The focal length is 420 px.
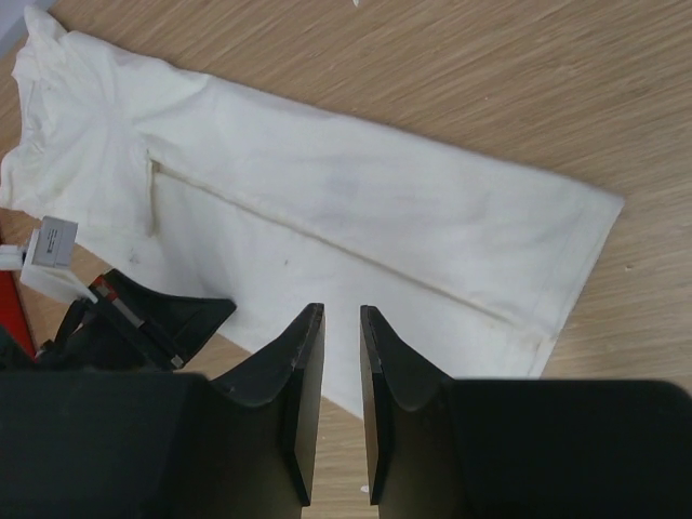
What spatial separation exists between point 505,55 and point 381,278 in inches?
7.45

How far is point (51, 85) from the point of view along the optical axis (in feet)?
1.692

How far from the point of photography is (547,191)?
0.292 meters

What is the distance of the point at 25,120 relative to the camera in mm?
542

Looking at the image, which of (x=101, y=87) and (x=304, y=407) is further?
(x=101, y=87)

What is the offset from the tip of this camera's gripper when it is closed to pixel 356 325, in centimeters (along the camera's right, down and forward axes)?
(1.0, 4.1, 22.4)

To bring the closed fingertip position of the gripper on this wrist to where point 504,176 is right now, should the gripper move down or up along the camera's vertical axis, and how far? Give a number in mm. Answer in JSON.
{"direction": "up", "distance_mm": 77}

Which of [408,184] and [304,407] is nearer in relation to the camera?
[304,407]

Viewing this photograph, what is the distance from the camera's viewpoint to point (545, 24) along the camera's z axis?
279 millimetres

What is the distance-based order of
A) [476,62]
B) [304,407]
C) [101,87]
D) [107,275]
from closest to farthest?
1. [304,407]
2. [476,62]
3. [107,275]
4. [101,87]

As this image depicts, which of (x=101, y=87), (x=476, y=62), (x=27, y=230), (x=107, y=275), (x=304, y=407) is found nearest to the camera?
(x=304, y=407)

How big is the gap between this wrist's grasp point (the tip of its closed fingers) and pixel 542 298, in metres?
0.210

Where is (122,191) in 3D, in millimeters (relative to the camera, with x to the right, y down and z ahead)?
(-255, -76, 476)

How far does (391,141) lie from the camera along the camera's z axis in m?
0.337

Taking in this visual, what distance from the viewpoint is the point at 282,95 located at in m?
0.375

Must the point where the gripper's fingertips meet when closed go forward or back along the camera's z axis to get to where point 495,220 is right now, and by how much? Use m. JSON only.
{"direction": "forward", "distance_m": 0.161}

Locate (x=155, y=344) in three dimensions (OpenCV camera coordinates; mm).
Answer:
(-154, 68, 338)

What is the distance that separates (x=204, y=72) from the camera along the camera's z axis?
16.17 inches

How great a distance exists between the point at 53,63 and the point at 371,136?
426 millimetres

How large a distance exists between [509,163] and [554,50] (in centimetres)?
7.8

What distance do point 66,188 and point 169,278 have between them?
0.674 feet

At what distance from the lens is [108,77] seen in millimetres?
466

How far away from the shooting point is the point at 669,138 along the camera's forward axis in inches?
10.19

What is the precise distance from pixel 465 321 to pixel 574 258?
90 mm

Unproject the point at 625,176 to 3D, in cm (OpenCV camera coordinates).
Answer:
(18.0, -5.3, 27.1)

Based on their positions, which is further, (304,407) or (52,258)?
(52,258)

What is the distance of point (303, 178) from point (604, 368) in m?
0.277
